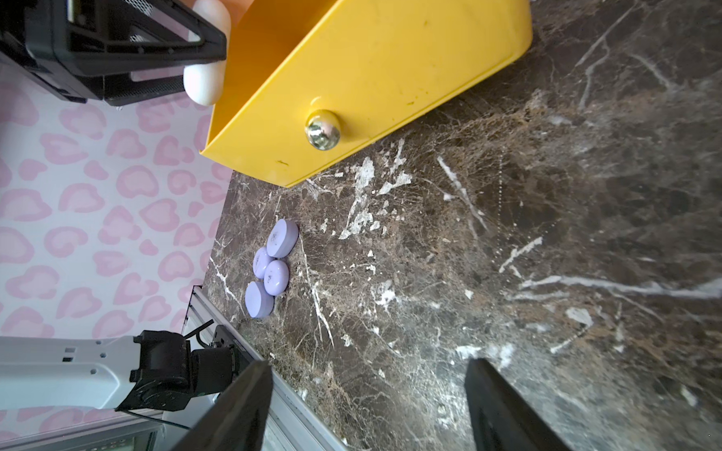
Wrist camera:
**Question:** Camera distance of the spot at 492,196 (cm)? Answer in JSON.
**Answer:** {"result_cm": 22.9}

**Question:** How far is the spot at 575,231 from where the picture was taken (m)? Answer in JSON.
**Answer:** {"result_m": 0.186}

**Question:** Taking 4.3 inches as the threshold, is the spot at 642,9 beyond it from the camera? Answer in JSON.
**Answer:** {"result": true}

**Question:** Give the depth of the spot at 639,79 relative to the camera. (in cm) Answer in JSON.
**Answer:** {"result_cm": 17.7}

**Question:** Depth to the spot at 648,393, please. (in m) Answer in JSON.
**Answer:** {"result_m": 0.150}

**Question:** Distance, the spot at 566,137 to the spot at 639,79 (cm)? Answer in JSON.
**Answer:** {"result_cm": 5.0}

